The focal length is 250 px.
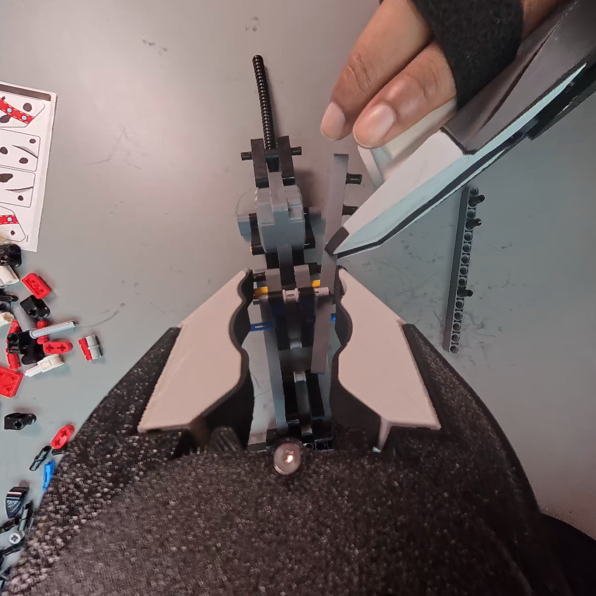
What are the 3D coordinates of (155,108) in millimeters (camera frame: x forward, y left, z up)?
(171, 97, 130)

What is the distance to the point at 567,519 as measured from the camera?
0.636ft

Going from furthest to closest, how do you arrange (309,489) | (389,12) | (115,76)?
(115,76), (389,12), (309,489)

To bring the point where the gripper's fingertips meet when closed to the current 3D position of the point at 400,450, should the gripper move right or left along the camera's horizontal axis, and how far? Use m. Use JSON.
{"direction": "right", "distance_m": 0.024}

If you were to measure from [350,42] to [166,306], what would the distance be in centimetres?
22.7

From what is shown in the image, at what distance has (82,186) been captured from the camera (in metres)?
0.17

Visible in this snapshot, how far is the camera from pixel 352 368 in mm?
77

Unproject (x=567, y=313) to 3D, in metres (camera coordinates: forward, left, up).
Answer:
(0.190, -0.205, -0.011)

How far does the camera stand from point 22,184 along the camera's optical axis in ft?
0.55

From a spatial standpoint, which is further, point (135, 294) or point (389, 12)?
point (135, 294)

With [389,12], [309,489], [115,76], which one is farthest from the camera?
[115,76]

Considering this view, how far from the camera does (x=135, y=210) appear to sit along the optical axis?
0.566 feet

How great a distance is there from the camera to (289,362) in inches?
6.39

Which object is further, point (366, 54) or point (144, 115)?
point (144, 115)

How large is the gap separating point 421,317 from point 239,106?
199 millimetres

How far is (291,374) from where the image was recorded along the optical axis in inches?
6.48

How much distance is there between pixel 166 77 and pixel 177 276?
13.6 centimetres

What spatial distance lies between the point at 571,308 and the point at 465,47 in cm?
20.9

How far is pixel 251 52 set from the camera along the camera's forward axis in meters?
0.17

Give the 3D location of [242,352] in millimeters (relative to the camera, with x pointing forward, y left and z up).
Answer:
(84, 19, -18)

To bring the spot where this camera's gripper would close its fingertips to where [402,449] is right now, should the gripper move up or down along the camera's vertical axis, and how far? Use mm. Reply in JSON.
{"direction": "down", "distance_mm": 50}

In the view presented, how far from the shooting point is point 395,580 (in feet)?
0.12

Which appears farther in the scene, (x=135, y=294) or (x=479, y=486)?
(x=135, y=294)

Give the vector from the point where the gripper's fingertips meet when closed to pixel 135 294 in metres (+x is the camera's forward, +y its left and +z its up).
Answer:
(0.021, 0.113, -0.012)

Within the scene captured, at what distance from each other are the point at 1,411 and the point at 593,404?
431mm

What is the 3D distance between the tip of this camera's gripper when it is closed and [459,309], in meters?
0.12

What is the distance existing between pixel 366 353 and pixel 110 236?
0.19m
